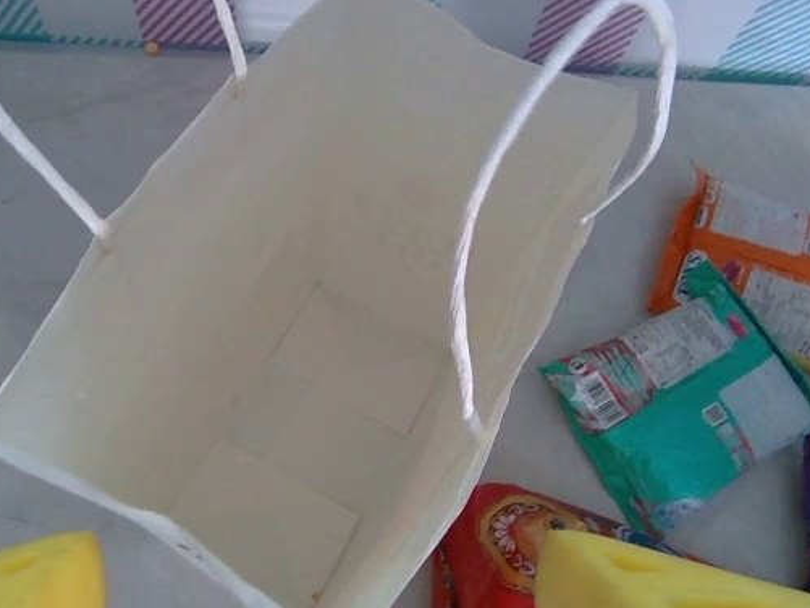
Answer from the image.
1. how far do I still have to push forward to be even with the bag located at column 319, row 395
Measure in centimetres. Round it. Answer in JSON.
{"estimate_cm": 31}
